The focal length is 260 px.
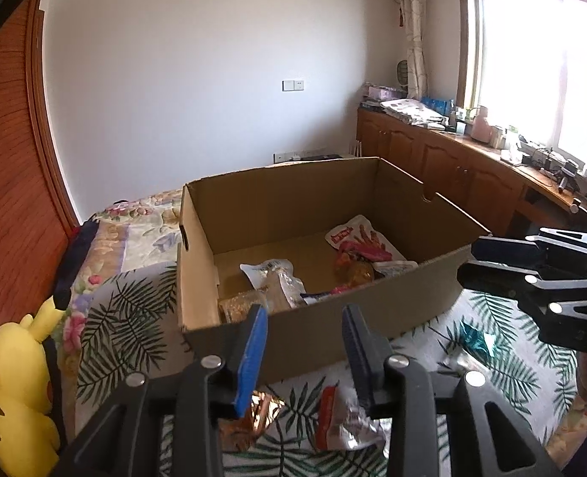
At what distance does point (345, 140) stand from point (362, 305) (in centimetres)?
224.5

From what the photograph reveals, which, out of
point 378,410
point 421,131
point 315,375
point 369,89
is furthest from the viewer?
point 369,89

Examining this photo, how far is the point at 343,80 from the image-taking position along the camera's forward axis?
184.5cm

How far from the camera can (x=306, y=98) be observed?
6.108 ft

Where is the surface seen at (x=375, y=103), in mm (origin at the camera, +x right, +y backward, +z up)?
(640, -1793, 1074)

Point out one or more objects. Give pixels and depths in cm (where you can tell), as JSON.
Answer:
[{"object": "copper foil wrapper", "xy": [261, 413], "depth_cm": 19.1}, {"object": "orange-and-pink packet", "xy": [352, 270], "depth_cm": 33.3}, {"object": "leaf-print bedspread", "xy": [129, 324], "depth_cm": 28.3}, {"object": "wooden slatted wardrobe", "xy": [6, 175]}, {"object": "bright window", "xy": [563, 61]}, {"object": "red-and-silver snack packet", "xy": [344, 419], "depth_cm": 18.5}]

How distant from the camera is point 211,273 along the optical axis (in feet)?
1.060

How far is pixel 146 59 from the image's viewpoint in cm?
127.3

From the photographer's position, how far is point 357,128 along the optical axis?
6.929 feet

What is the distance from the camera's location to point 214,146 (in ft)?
6.090

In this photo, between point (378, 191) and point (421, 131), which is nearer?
point (378, 191)

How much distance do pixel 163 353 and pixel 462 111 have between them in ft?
6.550

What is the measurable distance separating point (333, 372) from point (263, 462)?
0.388ft

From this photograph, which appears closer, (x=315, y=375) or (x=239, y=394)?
(x=239, y=394)

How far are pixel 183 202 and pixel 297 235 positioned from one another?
7.93 inches

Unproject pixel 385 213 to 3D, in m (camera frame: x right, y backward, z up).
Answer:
(0.150, -0.406, 0.042)

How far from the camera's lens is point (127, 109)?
4.672 ft

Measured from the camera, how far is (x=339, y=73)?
179.8 centimetres
